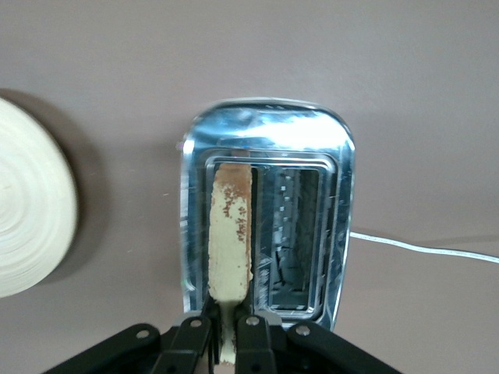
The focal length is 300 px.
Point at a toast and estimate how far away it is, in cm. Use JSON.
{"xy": [231, 234], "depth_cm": 12.0}
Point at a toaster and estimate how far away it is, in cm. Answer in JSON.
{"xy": [265, 132], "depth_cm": 25.2}
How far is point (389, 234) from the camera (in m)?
0.46
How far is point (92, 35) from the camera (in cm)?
40.0
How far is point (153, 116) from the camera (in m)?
0.42
